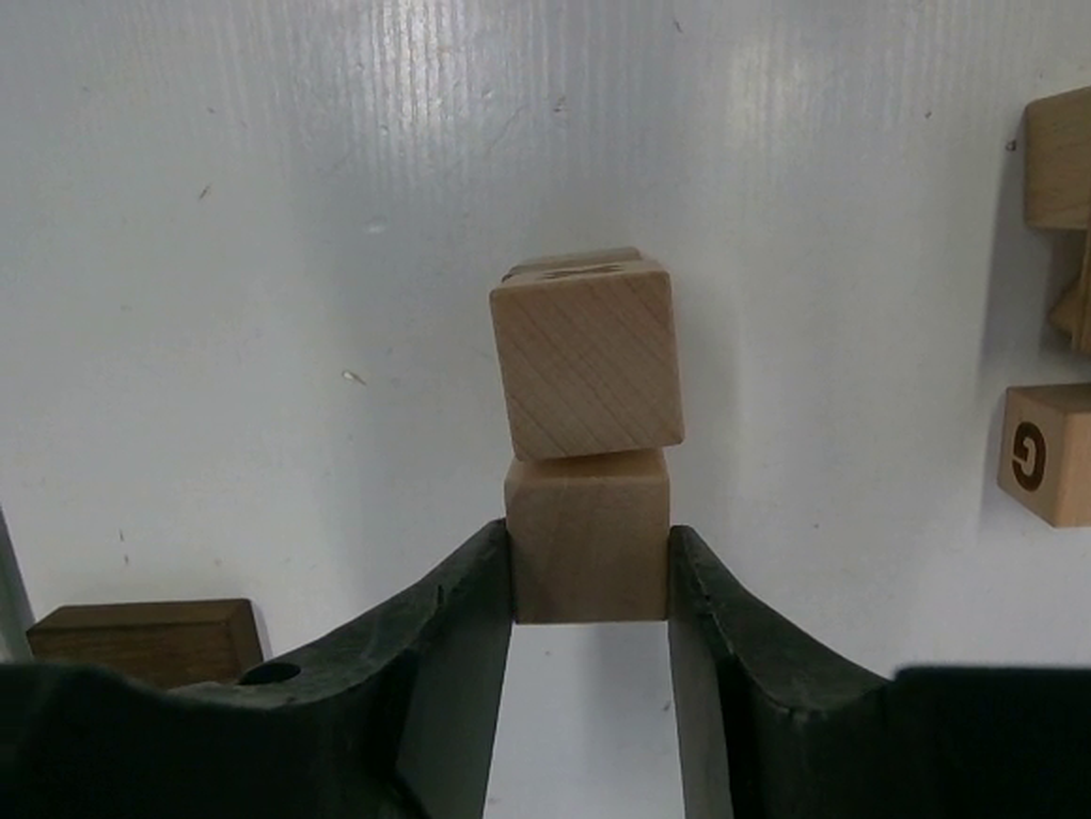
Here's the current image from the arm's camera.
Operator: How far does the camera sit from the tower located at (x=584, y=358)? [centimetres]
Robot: 12.4 centimetres
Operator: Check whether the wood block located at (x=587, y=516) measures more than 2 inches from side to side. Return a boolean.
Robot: false
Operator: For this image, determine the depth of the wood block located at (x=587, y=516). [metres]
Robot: 0.132 metres
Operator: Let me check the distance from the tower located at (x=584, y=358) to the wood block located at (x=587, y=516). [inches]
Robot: 1.1 inches
